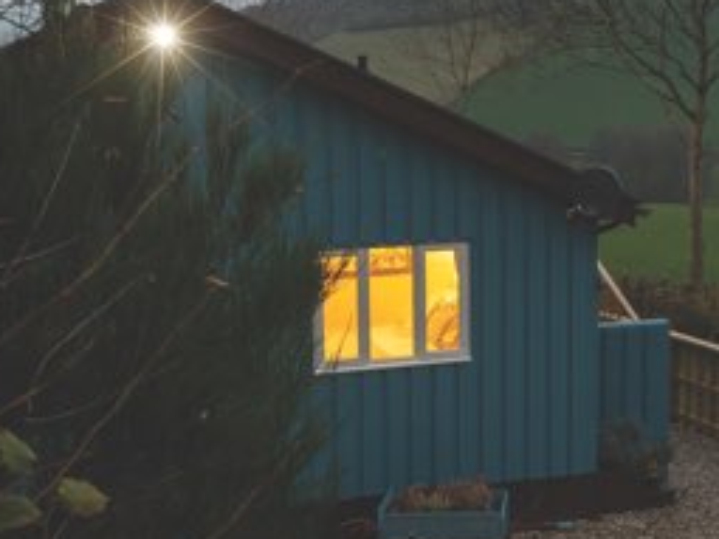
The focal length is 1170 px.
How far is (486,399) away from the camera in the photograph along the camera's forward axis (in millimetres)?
10412

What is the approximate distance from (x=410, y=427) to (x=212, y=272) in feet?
16.0

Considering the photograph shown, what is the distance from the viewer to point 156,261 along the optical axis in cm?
482

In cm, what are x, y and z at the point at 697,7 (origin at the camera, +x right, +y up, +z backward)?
(629, 489, -2109)

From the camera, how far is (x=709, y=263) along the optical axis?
89.4ft

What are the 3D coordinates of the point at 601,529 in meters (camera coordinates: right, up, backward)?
(2.13, -2.27, -10.20)

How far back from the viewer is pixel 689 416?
13513 millimetres

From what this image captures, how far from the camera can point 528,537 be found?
10030 millimetres

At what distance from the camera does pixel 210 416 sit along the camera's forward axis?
500cm

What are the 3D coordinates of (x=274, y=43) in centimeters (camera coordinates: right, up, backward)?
(-65, 178, -934)

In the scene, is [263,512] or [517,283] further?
[517,283]

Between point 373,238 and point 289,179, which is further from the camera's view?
point 373,238

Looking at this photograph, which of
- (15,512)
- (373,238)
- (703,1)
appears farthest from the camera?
(703,1)

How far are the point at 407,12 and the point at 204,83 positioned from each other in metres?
42.4

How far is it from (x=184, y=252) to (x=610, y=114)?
1973 inches

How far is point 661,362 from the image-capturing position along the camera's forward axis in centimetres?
1100

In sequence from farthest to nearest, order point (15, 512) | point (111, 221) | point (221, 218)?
point (221, 218) > point (111, 221) > point (15, 512)

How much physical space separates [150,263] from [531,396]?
20.5ft

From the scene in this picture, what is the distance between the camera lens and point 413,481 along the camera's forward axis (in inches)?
405

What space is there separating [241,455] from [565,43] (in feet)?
64.2

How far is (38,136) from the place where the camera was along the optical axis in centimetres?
387

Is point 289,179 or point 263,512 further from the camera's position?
point 289,179

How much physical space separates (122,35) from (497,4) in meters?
22.4
